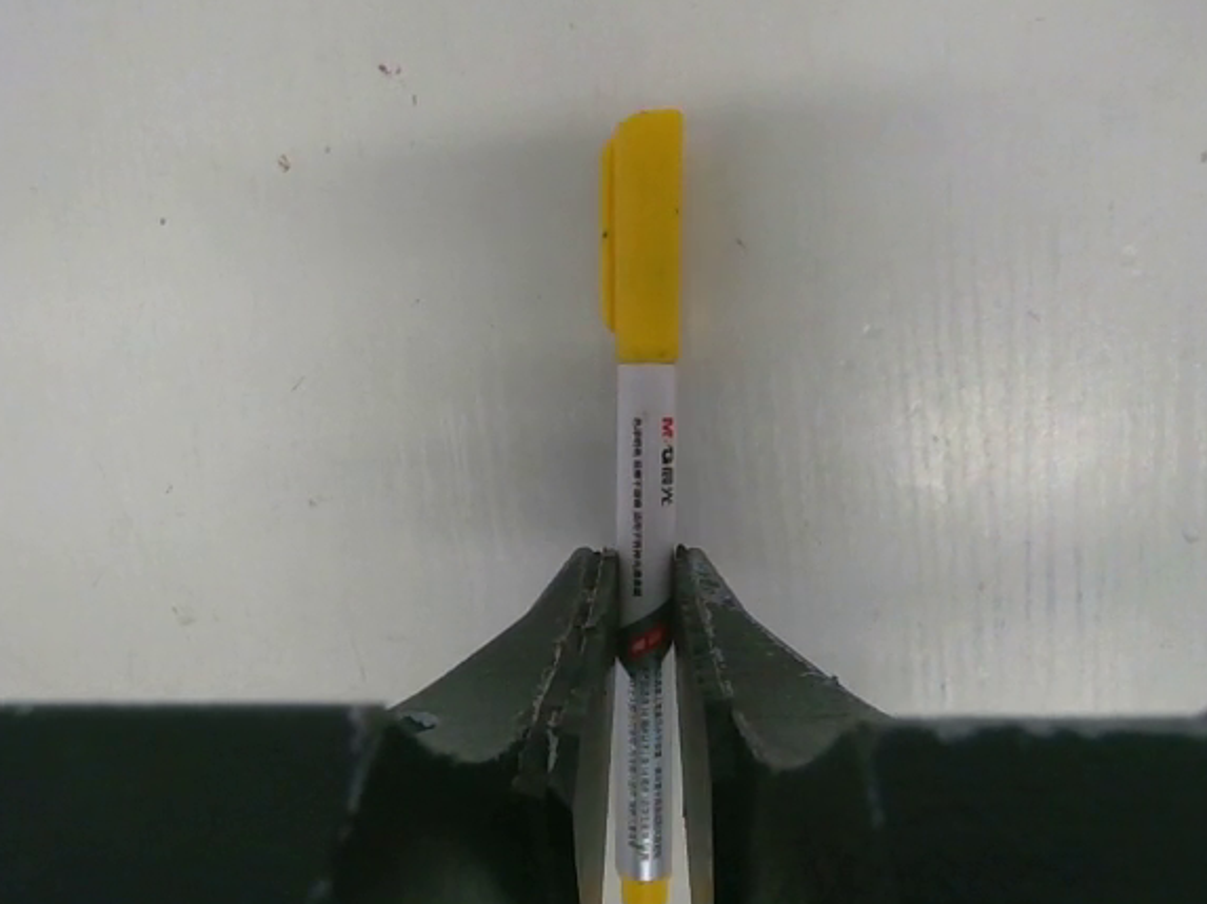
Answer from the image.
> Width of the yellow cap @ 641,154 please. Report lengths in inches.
0.5in
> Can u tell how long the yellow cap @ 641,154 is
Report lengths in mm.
40mm
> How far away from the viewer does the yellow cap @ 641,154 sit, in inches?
5.2in
